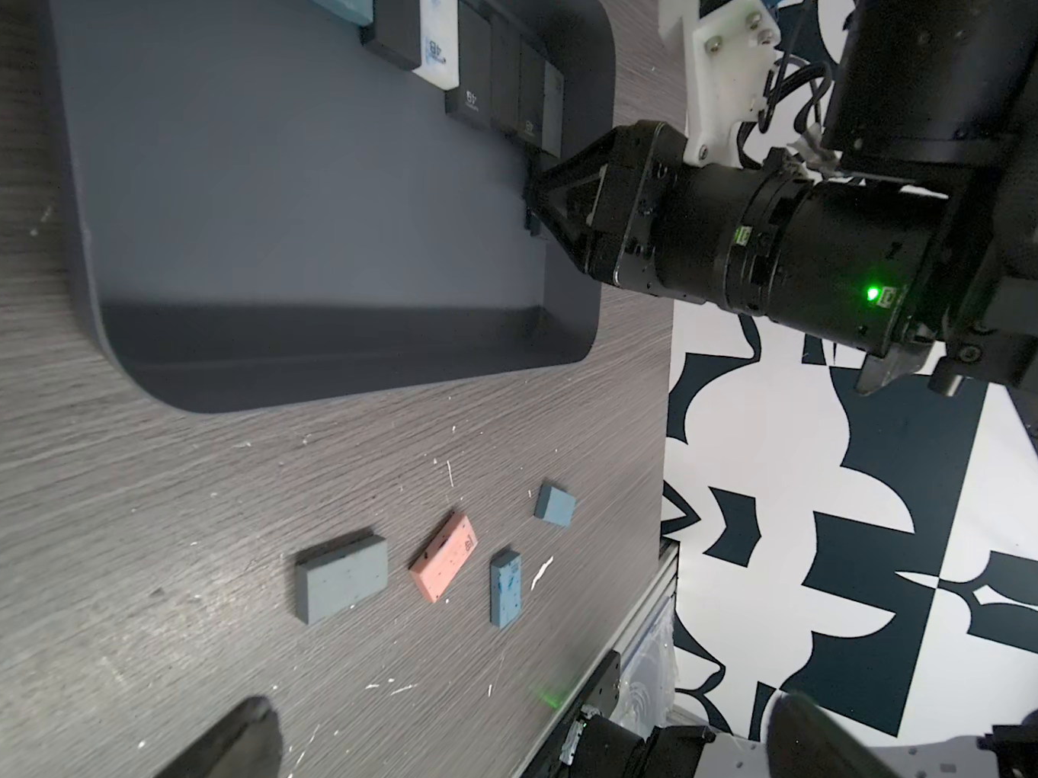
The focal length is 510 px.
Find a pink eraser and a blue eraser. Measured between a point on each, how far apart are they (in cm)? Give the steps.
Pink eraser: pixel (437, 565), depth ≈ 29.3 cm
Blue eraser: pixel (508, 562), depth ≈ 35.9 cm
Difference in the image plane ≈ 4.3 cm
Depth difference = 35.9 - 29.3 = 6.6 cm
Distance = √(difference in the image plane² + depth difference²) = √(4.3² + 6.6²) = 7.9 cm
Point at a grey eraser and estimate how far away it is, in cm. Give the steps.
Pixel: (345, 575)
Opposite edges: (297, 597), (387, 557)
Size in pixels = √((387 - 297)² + (597 - 557)²) = 98 px
True size ≈ 4.6 cm
Depth = focal length · true size / size in pixels = 510 · 4.6 / 98 = 23.9 cm
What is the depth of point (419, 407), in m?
0.274
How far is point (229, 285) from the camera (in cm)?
18.2
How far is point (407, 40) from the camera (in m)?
0.213
